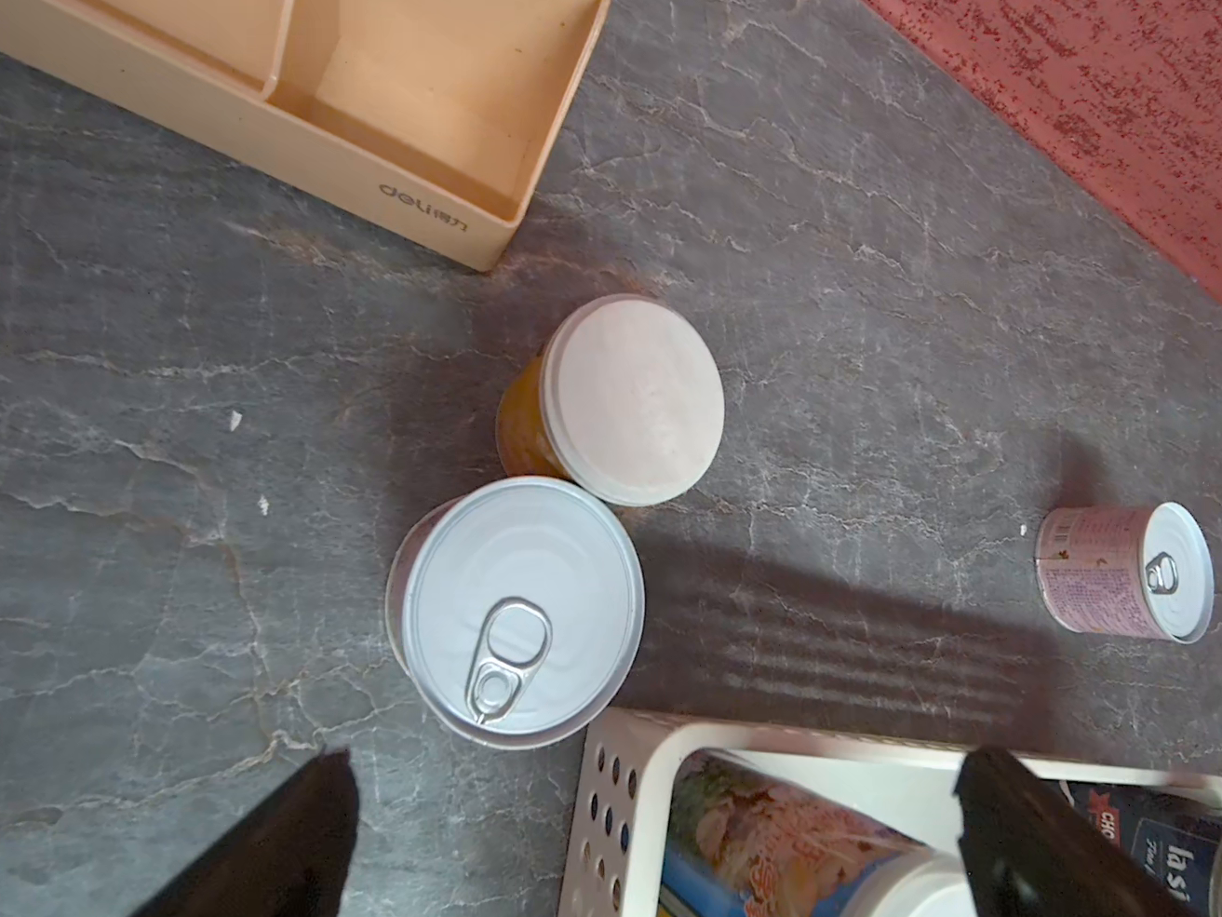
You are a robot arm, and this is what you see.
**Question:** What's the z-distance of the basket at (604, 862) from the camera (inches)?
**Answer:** It's roughly 8.1 inches from the lens.

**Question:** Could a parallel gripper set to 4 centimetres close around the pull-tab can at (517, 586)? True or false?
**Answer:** False.

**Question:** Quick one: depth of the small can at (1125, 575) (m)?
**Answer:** Roughly 0.357 metres from the viewpoint.

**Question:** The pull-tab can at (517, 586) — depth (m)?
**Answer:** Estimated at 0.193 metres.

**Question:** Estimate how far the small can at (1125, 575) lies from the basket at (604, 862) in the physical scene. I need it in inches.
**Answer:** Roughly 12.8 inches.

